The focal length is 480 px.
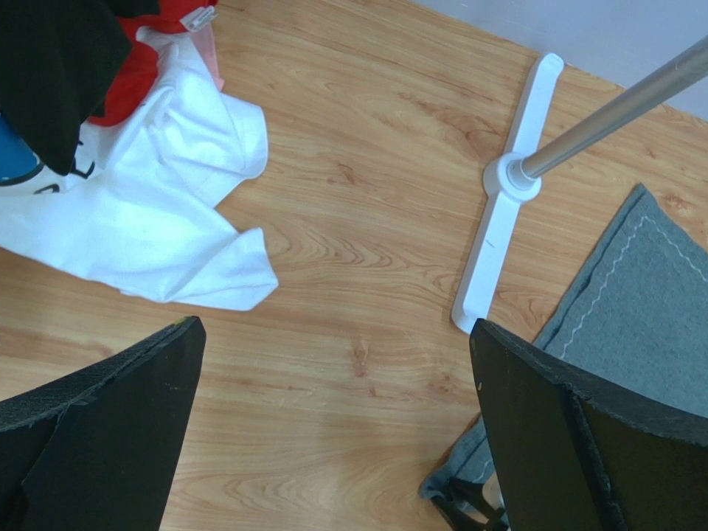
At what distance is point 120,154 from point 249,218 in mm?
127

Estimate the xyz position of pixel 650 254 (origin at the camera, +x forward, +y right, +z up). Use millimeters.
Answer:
(600, 366, 13)

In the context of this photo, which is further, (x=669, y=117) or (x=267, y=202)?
(x=669, y=117)

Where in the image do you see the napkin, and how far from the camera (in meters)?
(669, 321), 0.585 meters

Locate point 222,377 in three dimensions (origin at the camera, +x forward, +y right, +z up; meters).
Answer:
(0.390, -0.109, -0.093)

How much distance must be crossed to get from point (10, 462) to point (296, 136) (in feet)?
1.42

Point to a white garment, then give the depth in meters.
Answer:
(158, 221), 0.377 meters

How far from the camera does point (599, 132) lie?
0.41 meters

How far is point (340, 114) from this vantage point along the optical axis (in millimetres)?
491

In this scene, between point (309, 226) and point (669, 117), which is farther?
point (669, 117)

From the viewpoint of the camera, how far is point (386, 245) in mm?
473

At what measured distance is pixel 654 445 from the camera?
64 mm

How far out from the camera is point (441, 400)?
0.46 meters

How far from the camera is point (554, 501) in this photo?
9.3 centimetres

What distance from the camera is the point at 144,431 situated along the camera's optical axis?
103mm

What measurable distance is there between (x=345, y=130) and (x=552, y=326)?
0.988ft

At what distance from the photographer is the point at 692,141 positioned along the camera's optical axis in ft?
2.25

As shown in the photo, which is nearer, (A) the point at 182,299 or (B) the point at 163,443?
(B) the point at 163,443

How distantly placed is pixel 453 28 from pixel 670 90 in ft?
0.95
